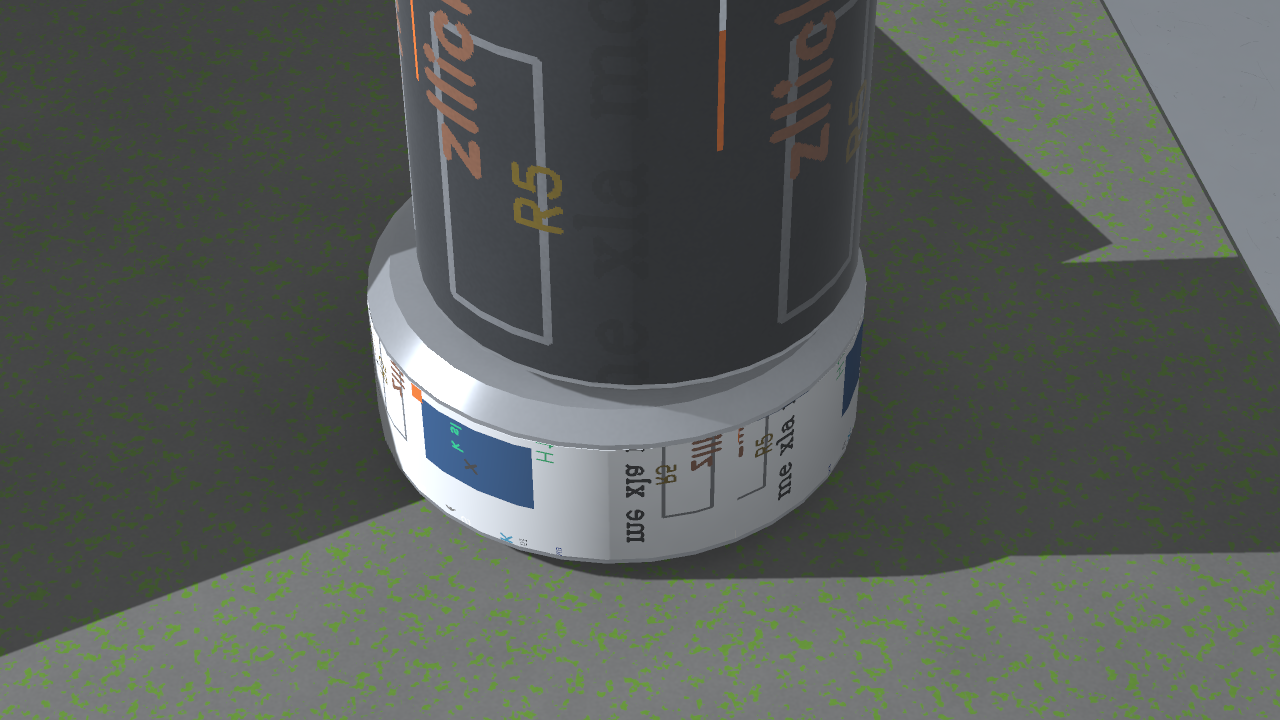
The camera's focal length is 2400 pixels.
the spot at pixel [278, 216] depth from viewpoint:
471 millimetres
viewer distance to the spot at pixel [704, 227]:
355 millimetres
distance from the spot at pixel [278, 216] to the spot at pixel [398, 302]:
82 millimetres
camera-to-spot at pixel [630, 627] distance:
390 millimetres
less depth (the spot at pixel [398, 302] vs the spot at pixel [555, 52]):
the spot at pixel [555, 52]
the spot at pixel [399, 352] observed depth:
392 millimetres
the spot at pixel [443, 343] distance from viewpoint:
389 millimetres
